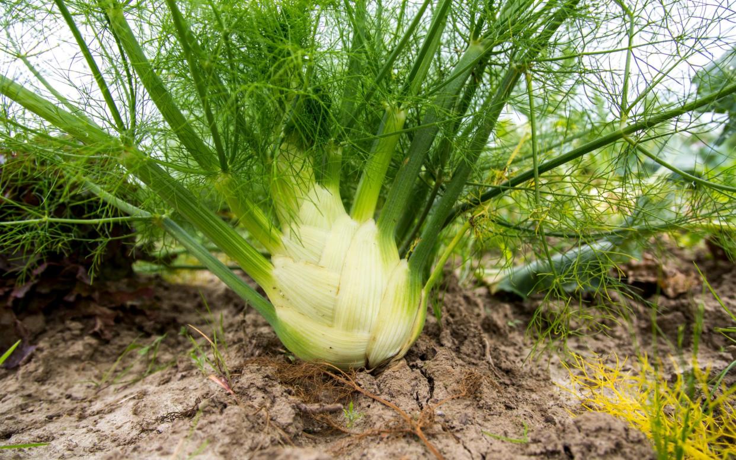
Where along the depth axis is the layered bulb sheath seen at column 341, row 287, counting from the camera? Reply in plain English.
In this image, the depth of the layered bulb sheath seen at column 341, row 287 is roughly 16.1 in.

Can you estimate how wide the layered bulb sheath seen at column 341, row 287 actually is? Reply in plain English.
The breadth of the layered bulb sheath seen at column 341, row 287 is about 3.3 in.

